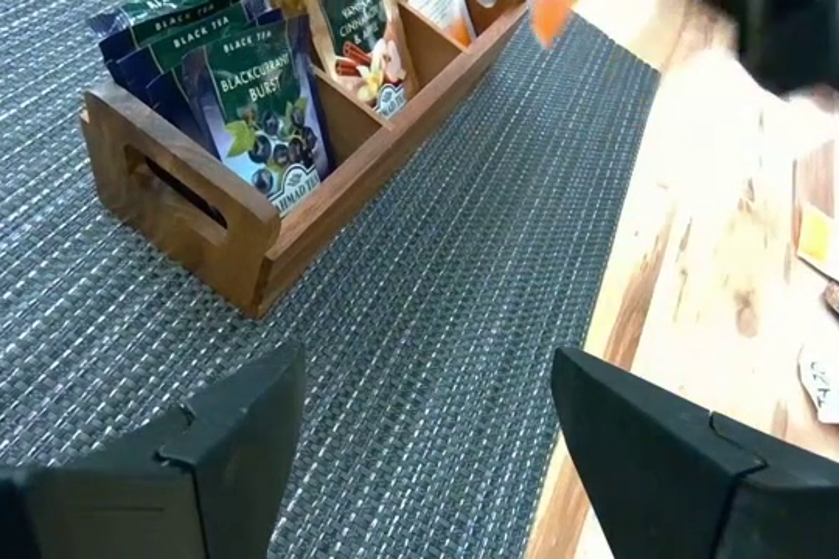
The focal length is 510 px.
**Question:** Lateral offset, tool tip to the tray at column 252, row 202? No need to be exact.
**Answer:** left: 5 centimetres

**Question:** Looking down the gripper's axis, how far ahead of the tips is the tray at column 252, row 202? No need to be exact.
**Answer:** ~6 centimetres

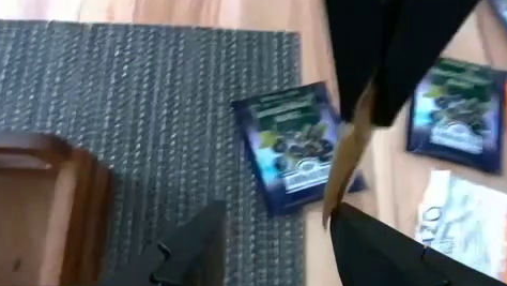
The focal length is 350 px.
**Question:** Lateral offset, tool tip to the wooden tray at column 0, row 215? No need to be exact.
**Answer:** left: 15 centimetres

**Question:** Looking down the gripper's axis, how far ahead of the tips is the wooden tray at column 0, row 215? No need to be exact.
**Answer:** ~7 centimetres

